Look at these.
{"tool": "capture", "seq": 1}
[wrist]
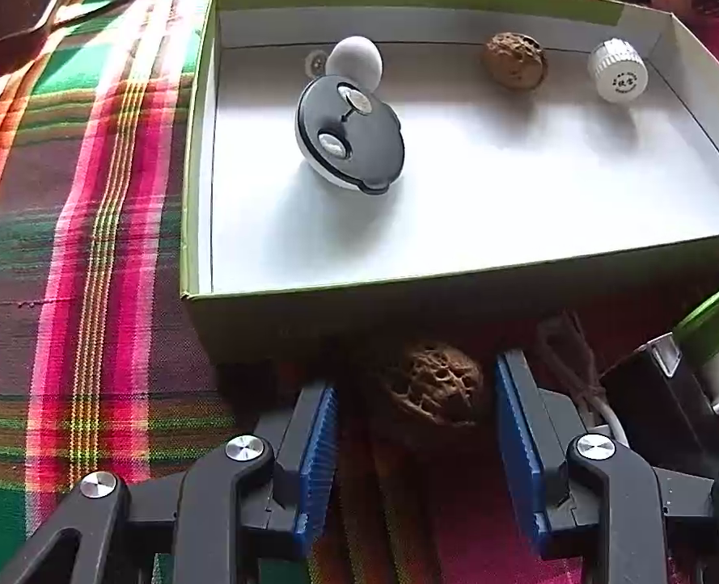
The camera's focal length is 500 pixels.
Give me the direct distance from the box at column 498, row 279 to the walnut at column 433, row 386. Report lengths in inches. 1.2
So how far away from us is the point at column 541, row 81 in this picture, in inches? 7.3
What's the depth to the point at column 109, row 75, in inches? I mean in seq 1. 7.4
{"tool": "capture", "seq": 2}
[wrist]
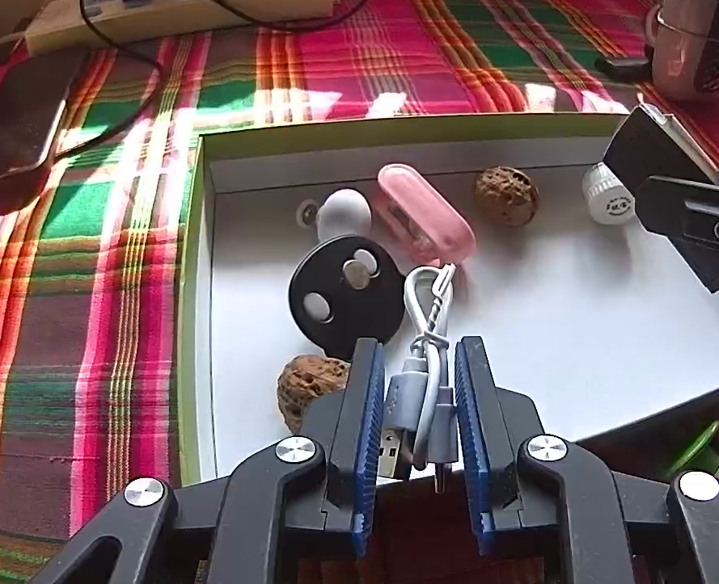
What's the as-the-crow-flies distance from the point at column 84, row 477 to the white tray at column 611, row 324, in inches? 8.3
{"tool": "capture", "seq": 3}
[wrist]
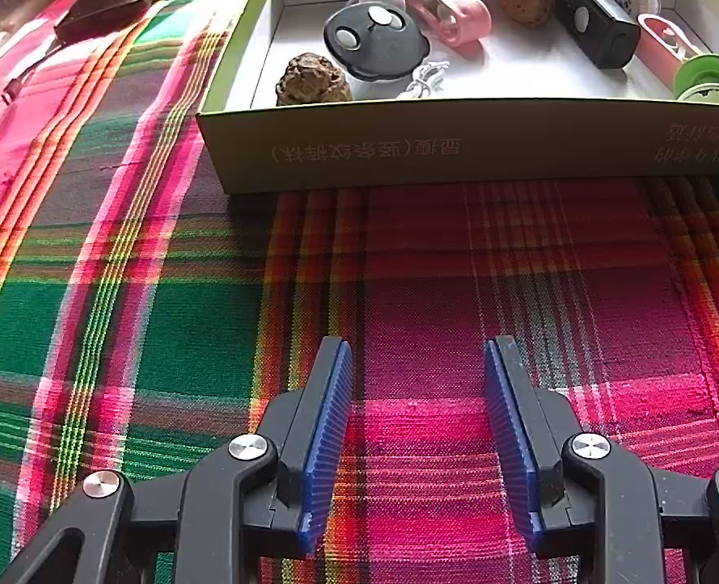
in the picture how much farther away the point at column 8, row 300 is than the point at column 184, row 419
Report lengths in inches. 1.1
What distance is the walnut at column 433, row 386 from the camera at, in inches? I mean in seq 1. 4.1
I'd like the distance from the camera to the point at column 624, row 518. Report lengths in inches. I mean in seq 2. 2.5
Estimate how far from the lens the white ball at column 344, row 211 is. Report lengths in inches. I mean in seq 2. 7.3
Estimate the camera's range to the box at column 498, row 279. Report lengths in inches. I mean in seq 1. 4.4
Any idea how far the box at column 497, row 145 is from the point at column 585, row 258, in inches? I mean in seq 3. 1.8
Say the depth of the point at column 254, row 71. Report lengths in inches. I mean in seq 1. 7.5
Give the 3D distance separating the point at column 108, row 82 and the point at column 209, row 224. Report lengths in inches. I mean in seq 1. 4.0
